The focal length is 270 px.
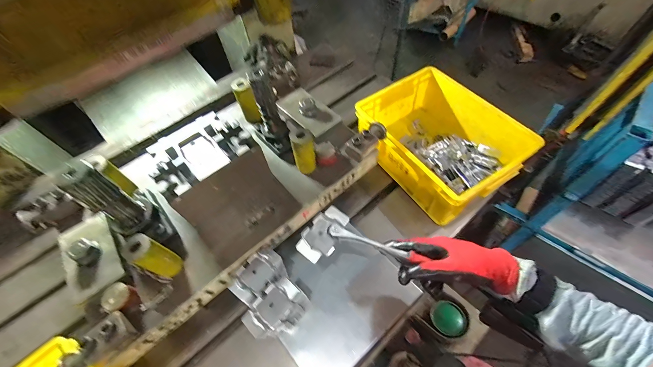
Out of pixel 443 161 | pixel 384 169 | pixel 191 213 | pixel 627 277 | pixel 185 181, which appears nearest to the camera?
pixel 185 181

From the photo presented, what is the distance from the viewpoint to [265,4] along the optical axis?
29.8cm

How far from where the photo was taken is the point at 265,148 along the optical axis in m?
0.61

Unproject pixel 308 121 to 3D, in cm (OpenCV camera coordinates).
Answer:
(-4.1, -14.2, 62.2)

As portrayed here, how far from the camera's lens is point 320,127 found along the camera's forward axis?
61.0cm

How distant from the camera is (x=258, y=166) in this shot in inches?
21.96

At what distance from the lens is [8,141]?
663 millimetres

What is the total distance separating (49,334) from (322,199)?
0.59m

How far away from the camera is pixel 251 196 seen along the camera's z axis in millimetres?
547

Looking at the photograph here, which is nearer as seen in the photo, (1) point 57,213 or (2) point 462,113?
(1) point 57,213

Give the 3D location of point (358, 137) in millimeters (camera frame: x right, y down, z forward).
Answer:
(65, -94, 560)

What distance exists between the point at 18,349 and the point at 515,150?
1128 mm

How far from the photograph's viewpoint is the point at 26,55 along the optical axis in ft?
0.71

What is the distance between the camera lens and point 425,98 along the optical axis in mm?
798

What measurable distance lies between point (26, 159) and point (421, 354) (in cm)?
106.7

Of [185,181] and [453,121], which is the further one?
[453,121]

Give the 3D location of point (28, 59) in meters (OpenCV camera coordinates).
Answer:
(-0.237, -0.099, 0.218)

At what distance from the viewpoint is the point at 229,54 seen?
108.1cm

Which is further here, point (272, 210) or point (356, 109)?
point (356, 109)

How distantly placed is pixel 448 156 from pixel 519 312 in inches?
14.30

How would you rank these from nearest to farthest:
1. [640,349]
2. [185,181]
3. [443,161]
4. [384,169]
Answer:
[640,349] < [185,181] < [443,161] < [384,169]

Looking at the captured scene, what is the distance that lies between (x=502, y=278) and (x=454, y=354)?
0.34m

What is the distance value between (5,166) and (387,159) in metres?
0.92
